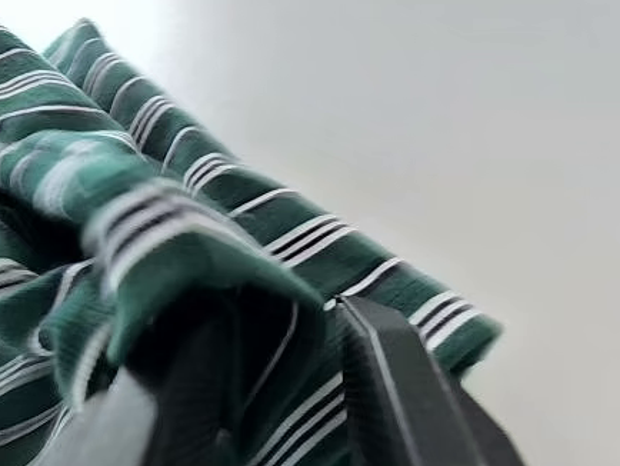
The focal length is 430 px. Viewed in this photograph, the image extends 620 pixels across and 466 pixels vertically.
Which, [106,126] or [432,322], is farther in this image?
[106,126]

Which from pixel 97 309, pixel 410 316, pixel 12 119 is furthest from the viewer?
pixel 12 119

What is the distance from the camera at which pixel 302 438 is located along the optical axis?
0.096 metres

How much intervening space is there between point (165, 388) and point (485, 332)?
74 millimetres

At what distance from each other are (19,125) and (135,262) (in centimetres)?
10.7

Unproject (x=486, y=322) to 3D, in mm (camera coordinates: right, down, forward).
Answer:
(41, 21, 102)

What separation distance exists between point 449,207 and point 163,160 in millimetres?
96

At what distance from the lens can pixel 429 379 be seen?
0.065 meters

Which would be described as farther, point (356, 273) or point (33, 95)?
point (33, 95)

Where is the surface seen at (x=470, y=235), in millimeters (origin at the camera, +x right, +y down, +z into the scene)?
(44, 1, 122)

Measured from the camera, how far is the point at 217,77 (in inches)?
7.68

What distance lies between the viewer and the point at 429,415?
0.197 feet

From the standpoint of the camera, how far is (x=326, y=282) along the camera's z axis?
11.2 cm

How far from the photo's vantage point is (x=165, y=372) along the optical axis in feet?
0.208

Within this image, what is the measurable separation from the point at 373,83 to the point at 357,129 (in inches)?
0.77

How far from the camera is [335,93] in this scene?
166 millimetres

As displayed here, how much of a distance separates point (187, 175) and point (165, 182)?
6.1cm

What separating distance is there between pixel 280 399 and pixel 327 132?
0.322ft

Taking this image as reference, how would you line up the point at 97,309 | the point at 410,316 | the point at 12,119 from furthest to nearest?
1. the point at 12,119
2. the point at 410,316
3. the point at 97,309

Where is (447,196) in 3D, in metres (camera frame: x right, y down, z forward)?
(0.040, -0.010, 0.130)

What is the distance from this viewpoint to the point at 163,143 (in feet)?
0.520

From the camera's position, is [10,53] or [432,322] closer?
[432,322]

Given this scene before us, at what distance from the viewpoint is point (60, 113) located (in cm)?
14.9
